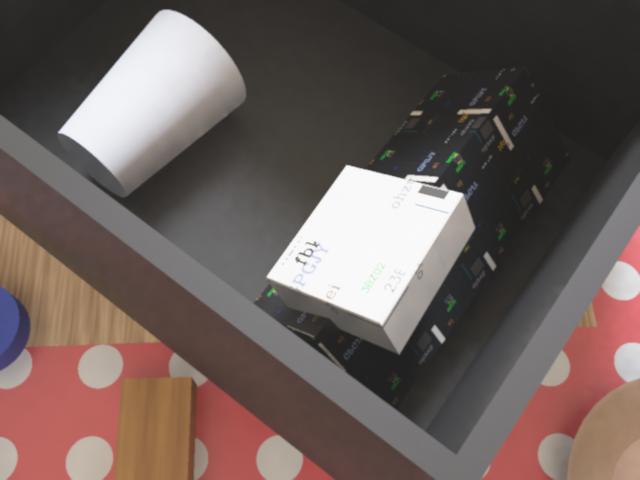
Operator: Would you say pixel (519, 34) lies more than 1 metre from where the camera is?
Robot: no
Operator: Would you say the cup near (153, 103) lies more than 1 metre from where the camera is?
Robot: no
Operator: Would you say the box near (374, 255) lies more than 0.79 metres from where the camera is?
Robot: no
Operator: Would you say pixel (194, 34) lies more than 0.8 metres from where the camera is?
Robot: no
Operator: Would you say pixel (278, 473) lies more than 1 metre from where the camera is?
Robot: no
Operator: Would you say pixel (24, 69) lies more than 0.29 metres from where the camera is?
Robot: yes
